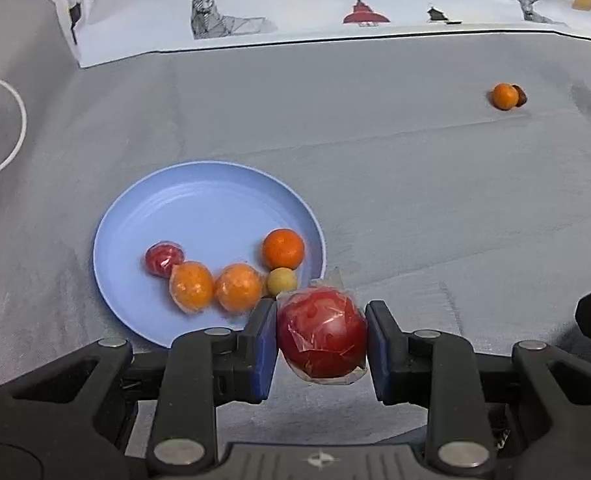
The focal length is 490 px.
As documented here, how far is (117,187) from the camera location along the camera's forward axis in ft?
1.509

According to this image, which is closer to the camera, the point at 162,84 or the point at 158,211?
the point at 158,211

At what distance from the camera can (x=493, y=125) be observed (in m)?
0.593

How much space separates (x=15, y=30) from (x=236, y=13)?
0.366 meters

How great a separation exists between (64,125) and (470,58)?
592 mm

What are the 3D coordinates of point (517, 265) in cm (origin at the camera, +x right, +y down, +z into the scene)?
(22.4, 2.9, 45.6)

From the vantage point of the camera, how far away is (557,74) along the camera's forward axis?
0.687 meters

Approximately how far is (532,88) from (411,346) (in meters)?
0.691

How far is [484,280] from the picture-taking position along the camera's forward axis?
44.3 centimetres

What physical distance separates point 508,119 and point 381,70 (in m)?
0.190

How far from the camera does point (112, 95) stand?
0.544 m

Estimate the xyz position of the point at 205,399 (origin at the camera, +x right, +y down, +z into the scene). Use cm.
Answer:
(-1.6, 2.8, 7.9)

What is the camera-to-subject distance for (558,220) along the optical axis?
498 millimetres

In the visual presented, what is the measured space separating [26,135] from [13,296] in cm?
20.0

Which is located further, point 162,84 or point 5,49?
point 162,84

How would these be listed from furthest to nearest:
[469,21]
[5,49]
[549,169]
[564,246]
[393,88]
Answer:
[469,21], [393,88], [549,169], [564,246], [5,49]

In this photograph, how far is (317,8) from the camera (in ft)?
2.322

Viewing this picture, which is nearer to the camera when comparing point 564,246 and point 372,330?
point 372,330

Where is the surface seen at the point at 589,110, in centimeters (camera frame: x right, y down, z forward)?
(45.7, -19.3, 63.4)

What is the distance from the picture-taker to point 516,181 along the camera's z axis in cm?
53.3

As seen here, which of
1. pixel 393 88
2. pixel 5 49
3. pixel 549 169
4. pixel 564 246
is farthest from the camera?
pixel 393 88

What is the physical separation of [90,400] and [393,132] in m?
0.535

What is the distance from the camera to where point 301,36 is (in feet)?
2.204
